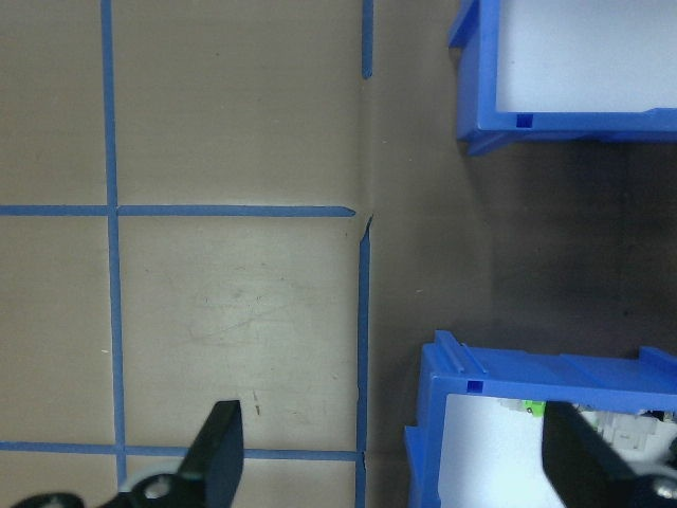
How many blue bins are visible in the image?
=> Two bins
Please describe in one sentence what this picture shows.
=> The picture shows a brownish surface marked with a grid of blue lines, with two blue bins on the right and the dark fingers of a gripper at the bottom edge.
The point at column 434, row 423 and the spot at pixel column 46, row 26: which one is nearer to the camera? Tell me briefly.
=> The point at column 434, row 423 sits closer.
Report the depth value at the spot at pixel column 289, row 184. (Unit: centimetres) Tell me briefly.
=> 45.6 cm or so.
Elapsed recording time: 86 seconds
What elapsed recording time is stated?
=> 86 seconds
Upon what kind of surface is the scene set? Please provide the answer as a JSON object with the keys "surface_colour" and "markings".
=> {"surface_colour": "brownish beige", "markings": "blue lines forming a grid"}
